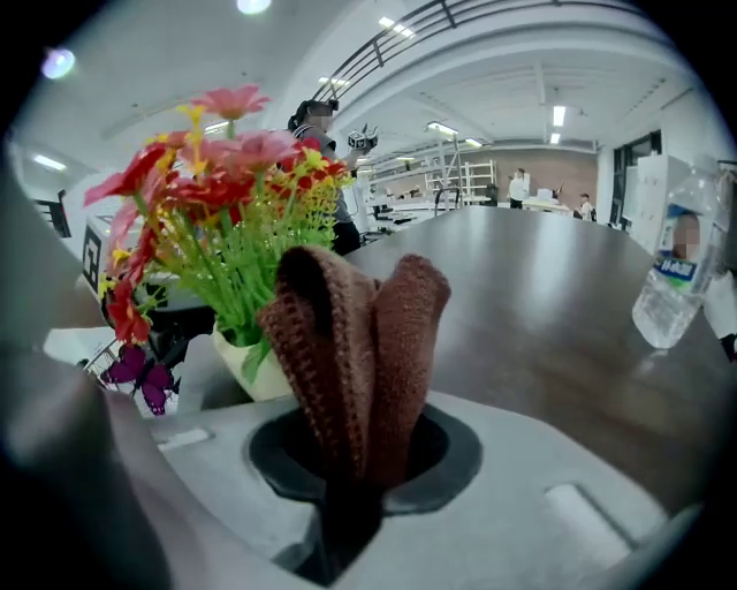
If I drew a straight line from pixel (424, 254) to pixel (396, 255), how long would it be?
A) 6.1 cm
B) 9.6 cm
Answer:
A
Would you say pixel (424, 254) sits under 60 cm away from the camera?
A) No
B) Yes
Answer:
B
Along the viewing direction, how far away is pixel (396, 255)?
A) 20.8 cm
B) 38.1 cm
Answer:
B
